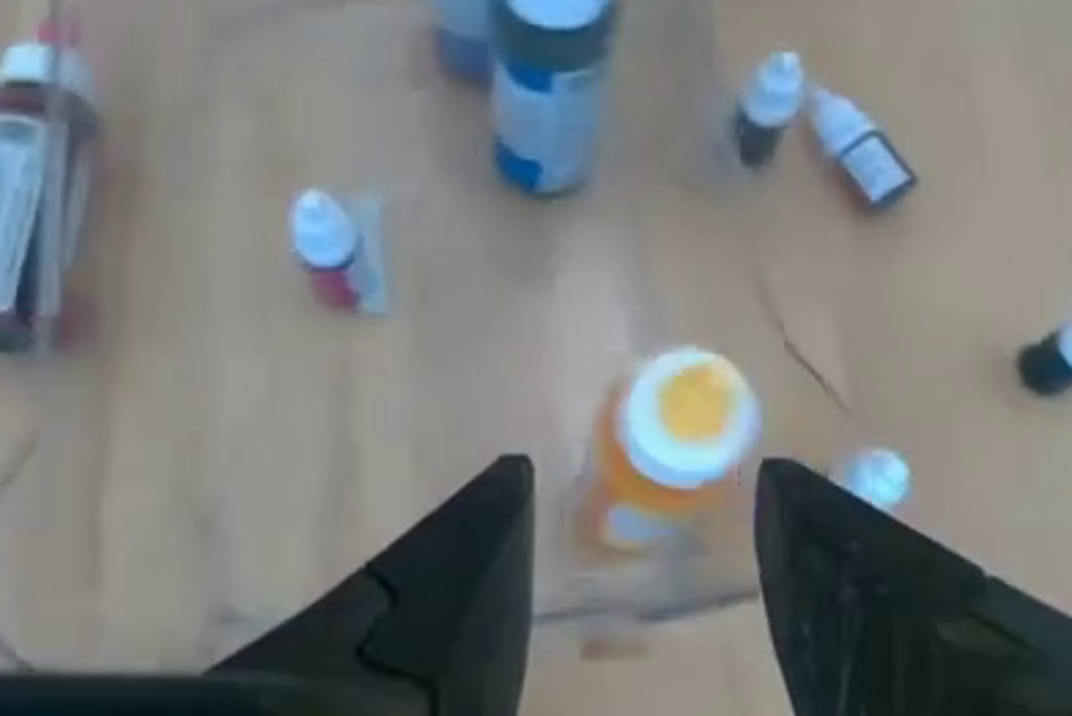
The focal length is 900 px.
(1) Would a line sliding down from the top of the photo reach the tiny bottle near x=774, y=86 before the white cap near x=689, y=415?
Solution: yes
(2) If the left half of the photo were blacked out, could you still see the tiny bottle near x=774, y=86?
Solution: yes
